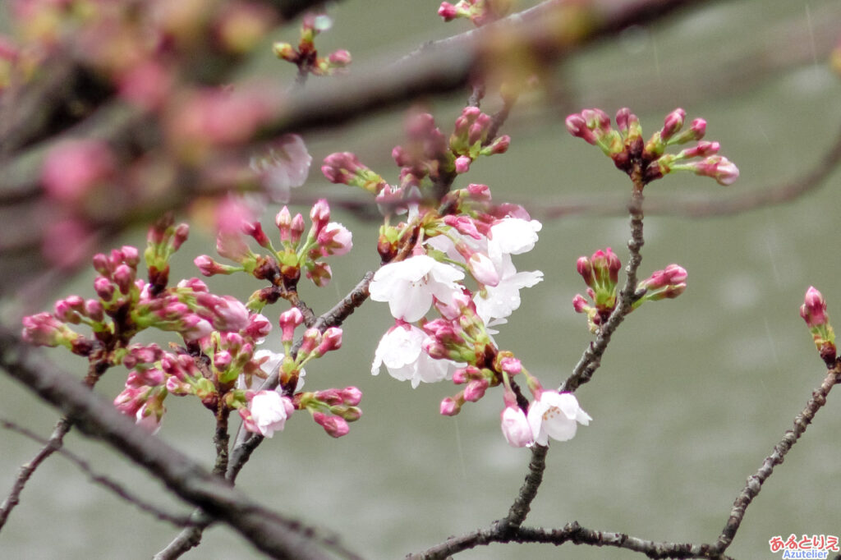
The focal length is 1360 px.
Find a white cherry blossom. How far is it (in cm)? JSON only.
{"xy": [414, 286], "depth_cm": 45.5}
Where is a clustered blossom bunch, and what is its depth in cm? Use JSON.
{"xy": [205, 329], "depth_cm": 41.3}
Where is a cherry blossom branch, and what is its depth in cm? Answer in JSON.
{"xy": [253, 438], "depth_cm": 45.9}
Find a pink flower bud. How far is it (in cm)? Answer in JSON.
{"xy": [76, 168], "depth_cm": 25.4}
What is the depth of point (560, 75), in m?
0.248
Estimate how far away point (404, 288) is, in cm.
45.4
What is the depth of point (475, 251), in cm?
45.7
